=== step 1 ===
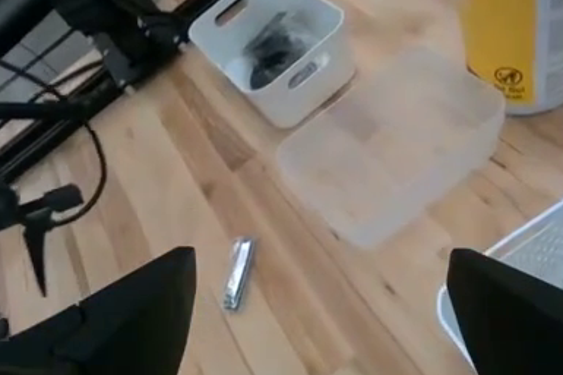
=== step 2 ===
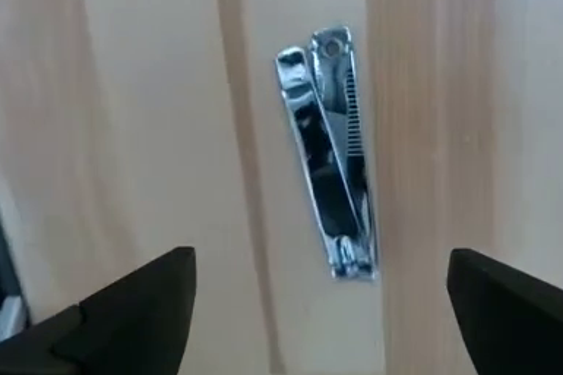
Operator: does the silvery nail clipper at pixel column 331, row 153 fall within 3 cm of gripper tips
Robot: no
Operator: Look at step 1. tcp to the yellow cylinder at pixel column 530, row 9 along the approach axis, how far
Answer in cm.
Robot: approximately 28.0 cm
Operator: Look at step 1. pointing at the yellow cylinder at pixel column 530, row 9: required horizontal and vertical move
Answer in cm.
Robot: right: 17.9 cm and up: 5.6 cm
